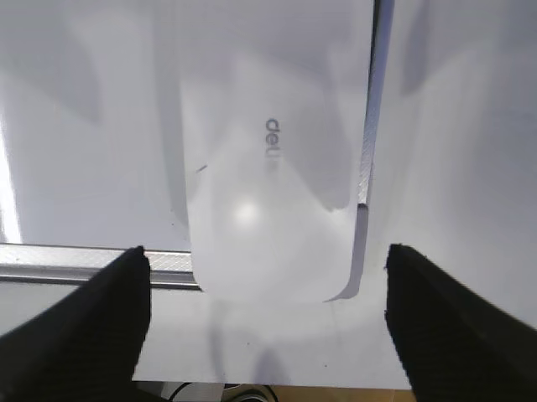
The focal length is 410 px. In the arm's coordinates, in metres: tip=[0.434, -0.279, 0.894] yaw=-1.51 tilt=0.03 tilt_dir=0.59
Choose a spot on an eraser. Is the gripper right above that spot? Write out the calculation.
Eraser: at (268, 193)
Where the gripper would land: (266, 203)
Offset right in the picture ≈ 0.001 m
Offset up in the picture ≈ 0.004 m
Picture right, in the arm's axes = (cos(yaw), sin(yaw)) = (cos(-1.51), sin(-1.51)) = (0.061, -0.998)
Picture up, in the arm's axes = (-sin(yaw), cos(yaw)) = (0.998, 0.061)
Move = offset right * picture right + offset up * picture up = 0.001 * (0.061, -0.998) + 0.004 * (0.998, 0.061) = (0.004, -0.001) m
Goal = tip + move = (0.434, -0.279) + (0.004, -0.001) = (0.438, -0.280) m
Distance to move = sqrt(0.004^2 + (-0.001)^2) = 0.004 m
Lined up (within 0.02 m)? 0.004 < 0.02, so yes
